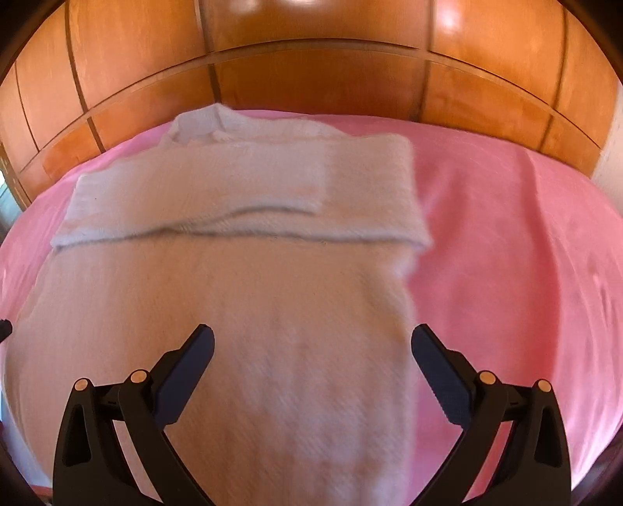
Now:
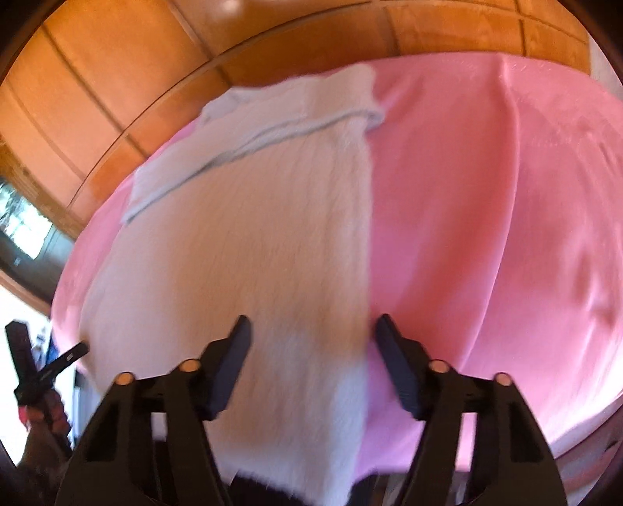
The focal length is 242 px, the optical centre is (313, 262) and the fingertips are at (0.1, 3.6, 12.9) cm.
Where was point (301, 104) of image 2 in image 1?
[314, 181]
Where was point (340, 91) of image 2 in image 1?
[374, 182]
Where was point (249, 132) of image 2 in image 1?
[227, 198]
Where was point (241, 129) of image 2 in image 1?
[218, 188]
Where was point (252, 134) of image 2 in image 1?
[232, 205]
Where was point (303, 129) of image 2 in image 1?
[315, 233]
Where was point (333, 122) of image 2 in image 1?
[364, 240]
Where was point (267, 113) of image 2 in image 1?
[259, 172]
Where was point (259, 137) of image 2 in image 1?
[242, 216]
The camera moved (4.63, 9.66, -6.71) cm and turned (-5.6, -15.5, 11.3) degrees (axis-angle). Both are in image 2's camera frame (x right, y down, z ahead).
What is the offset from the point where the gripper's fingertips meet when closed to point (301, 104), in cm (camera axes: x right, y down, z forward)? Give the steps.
Same point in image 1: (314, 181)
Lens distortion: large, but it mostly cancels out here
With the camera's turn undone = (314, 181) rotated by (5.6, 15.5, -11.3) degrees = (362, 146)
Shift in x = 362 − 301 = 61 px
Pixels from centre = 362 − 313 = 49 px
Depth = (focal length × move right − pixels from centre × move ahead) / shift = (242 × 4.63 − 49 × (-6.71)) / 61 = (1120.46 − (-328.79)) / 61 = 1449.25 / 61 = 23.8 cm
Right of the camera ≈ -1.4 cm
Down from the camera ≈ -18.5 cm
From the fingertips = (right, down, depth) − fingertips = (-1.4, -18.5, 23.8) − (0.1, 3.6, 12.9) = (-1.5, -22.1, 10.9) cm
Between the fingers? no
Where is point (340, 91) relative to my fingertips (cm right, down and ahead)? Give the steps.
Same point in image 1: (374, 182)
Lens distortion: large, but it mostly cancels out here
With the camera's turn undone = (374, 182) rotated by (5.6, 15.5, -11.3) degrees = (432, 125)
Shift in x = 432 − 340 = 92 px
Pixels from centre = 432 − 313 = 119 px
Depth = (focal length × move right − pixels from centre × move ahead) / shift = (242 × 4.63 − 119 × (-6.71)) / 92 = (1120.46 − (-798.49)) / 92 = 1918.95 / 92 = 20.9 cm
Right of the camera ≈ 2.9 cm
Down from the camera ≈ -18.2 cm
From the fingertips = (right, down, depth) − fingertips = (2.9, -18.2, 20.9) − (0.1, 3.6, 12.9) = (2.8, -21.8, 8.0) cm
Between the fingers? no
